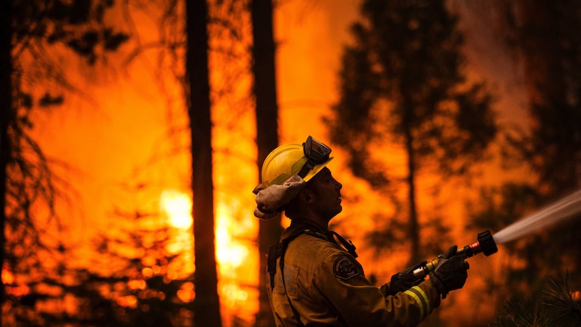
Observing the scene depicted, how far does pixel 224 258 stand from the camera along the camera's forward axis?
1325 cm

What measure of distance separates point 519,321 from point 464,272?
0.52 m

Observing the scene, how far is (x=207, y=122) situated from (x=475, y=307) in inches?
399

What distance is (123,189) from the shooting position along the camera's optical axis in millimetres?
11016

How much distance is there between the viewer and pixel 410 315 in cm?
335

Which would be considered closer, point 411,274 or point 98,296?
point 411,274

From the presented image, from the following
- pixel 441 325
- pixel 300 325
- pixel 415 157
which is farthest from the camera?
pixel 415 157

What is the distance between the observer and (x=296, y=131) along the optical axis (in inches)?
656

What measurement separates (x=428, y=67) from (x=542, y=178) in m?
6.10

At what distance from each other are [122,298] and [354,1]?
13.8 m

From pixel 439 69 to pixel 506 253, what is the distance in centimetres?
638

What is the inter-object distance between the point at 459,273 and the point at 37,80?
8.02 meters

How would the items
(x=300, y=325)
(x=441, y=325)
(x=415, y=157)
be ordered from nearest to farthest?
(x=300, y=325) → (x=441, y=325) → (x=415, y=157)

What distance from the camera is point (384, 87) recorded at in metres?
20.6

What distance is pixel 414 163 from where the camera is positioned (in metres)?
20.4

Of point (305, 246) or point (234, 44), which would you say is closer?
point (305, 246)

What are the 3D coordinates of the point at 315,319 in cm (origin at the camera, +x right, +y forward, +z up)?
(12, 348, -79)

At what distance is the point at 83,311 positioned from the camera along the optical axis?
988 centimetres

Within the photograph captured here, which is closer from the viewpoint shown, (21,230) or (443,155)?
(21,230)

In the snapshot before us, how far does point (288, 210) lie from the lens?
390cm

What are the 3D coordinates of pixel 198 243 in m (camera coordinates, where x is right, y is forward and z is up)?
(-1.28, 9.63, -1.11)

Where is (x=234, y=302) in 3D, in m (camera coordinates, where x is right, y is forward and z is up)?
(-0.98, 12.21, -2.45)

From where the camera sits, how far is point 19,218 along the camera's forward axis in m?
9.27
